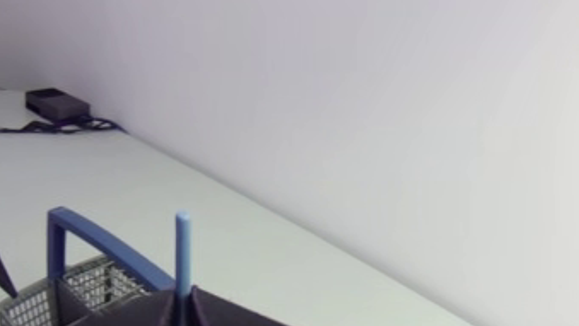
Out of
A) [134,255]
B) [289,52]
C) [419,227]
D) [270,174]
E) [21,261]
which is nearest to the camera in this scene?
[134,255]

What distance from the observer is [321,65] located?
735mm

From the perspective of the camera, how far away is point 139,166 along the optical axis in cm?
87.0

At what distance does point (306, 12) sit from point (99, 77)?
69.7 centimetres

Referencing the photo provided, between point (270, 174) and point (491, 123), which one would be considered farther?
point (270, 174)

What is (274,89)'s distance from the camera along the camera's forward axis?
0.797m

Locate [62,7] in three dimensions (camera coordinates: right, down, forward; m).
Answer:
(-0.745, -0.566, 1.101)

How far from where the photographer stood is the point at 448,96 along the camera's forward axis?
63.4 cm

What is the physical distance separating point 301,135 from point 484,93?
0.372 metres

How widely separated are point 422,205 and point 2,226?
75.5 cm

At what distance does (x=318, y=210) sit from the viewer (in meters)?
0.801

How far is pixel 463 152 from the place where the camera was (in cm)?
63.9

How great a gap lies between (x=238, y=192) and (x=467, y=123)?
0.526 meters

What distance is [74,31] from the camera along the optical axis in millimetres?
1088

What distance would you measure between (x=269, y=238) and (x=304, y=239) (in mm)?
78

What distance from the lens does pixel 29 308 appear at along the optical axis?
12.15 inches

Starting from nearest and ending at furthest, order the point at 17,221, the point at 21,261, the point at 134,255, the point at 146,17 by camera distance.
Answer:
the point at 134,255
the point at 21,261
the point at 17,221
the point at 146,17

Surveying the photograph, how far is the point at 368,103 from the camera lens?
708 mm

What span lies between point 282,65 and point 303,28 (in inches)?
3.55

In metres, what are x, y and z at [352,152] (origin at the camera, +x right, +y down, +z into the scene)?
(0.123, -0.021, 0.743)

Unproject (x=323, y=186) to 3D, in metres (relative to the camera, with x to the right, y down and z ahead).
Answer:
(0.070, 0.047, 0.787)

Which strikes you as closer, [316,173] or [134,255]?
[134,255]

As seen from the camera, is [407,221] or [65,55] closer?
[407,221]
